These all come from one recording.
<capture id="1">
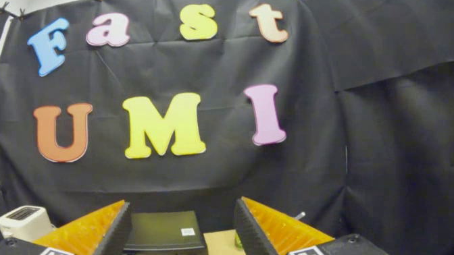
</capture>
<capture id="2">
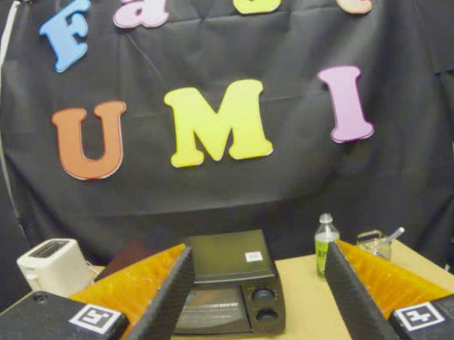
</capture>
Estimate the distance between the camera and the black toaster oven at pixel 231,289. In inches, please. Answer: ~17.1 inches
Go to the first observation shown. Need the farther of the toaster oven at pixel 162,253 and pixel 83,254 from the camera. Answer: the toaster oven at pixel 162,253
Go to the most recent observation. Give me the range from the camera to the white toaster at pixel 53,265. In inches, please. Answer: ~23.1 inches
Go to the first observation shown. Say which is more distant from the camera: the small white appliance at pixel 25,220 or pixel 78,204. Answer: pixel 78,204
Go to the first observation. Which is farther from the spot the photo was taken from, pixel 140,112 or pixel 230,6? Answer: pixel 230,6
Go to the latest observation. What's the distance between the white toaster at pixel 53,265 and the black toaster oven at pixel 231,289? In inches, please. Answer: ~18.9 inches
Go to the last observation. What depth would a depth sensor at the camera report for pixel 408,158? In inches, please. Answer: ~36.6 inches
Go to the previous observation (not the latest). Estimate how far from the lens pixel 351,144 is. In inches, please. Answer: ~41.5 inches
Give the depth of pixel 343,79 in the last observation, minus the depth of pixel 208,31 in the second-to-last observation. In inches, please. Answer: -6.3 inches
